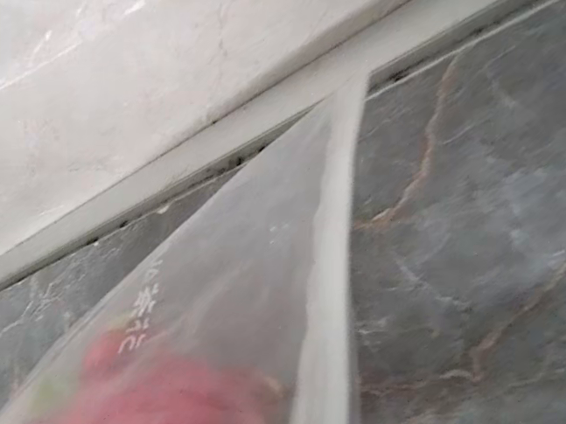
From the viewpoint of this shot, is the spot at pixel (544, 91) under 0.1 metres away? Yes or no?
Answer: no
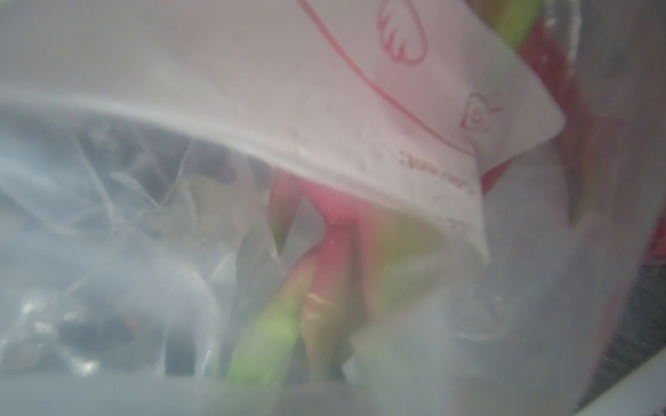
From the viewpoint of this shot, is the spot at pixel (289, 369) under 0.05 metres away? Yes or no?
Answer: no
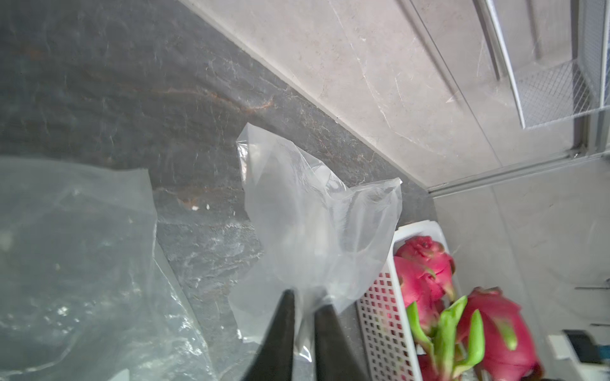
From the viewpoint of this shot, is the spot at pixel (181, 218) under 0.1 metres away? Yes or no?
Answer: no
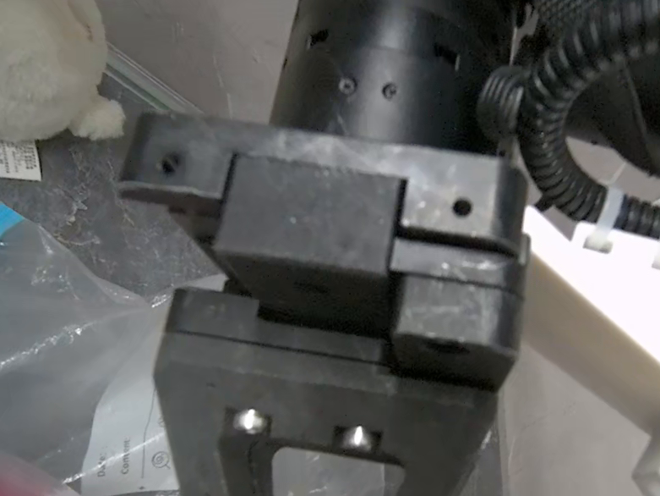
From the viewpoint of this shot, is the spot at pixel (395, 243) under 0.04 metres away? Yes or no?
Answer: no
